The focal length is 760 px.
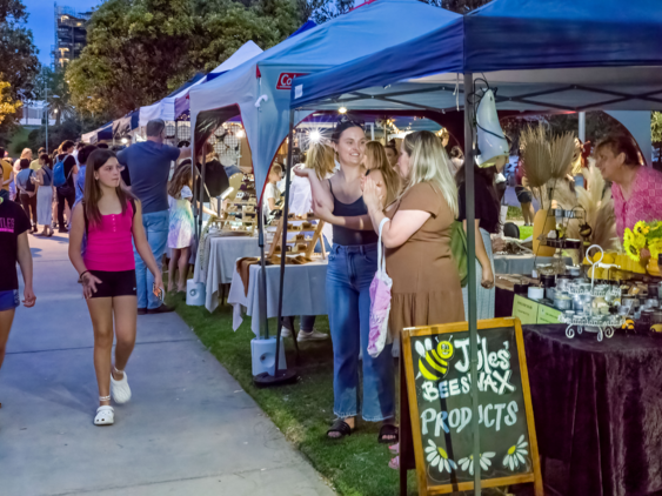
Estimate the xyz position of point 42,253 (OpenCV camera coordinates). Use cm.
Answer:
(-528, 10, 1378)

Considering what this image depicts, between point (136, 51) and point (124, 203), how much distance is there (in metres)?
23.9

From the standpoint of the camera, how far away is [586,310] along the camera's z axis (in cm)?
363

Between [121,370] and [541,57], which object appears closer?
[541,57]

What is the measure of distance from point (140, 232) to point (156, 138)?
379 cm

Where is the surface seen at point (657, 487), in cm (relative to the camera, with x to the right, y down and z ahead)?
(146, 107, 342)

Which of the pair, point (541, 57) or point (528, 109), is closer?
point (541, 57)

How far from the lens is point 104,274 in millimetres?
4779

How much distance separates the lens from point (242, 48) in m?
11.4

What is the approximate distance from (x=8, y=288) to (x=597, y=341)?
3482 mm

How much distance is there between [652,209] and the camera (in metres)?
4.91

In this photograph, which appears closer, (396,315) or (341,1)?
(396,315)

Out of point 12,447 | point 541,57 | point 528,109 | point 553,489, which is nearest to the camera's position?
point 541,57

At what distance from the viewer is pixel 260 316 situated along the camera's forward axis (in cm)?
600

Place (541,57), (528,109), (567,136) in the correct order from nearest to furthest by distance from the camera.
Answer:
1. (541,57)
2. (567,136)
3. (528,109)

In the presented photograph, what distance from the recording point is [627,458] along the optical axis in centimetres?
336

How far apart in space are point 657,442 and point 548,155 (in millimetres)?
2737

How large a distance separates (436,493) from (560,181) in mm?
3016

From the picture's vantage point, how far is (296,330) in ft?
25.1

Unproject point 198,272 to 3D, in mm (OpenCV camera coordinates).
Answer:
(-1435, 260, 8163)

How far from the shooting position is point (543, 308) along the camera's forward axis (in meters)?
4.08

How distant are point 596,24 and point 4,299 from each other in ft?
12.3

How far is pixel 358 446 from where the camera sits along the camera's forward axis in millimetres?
4450
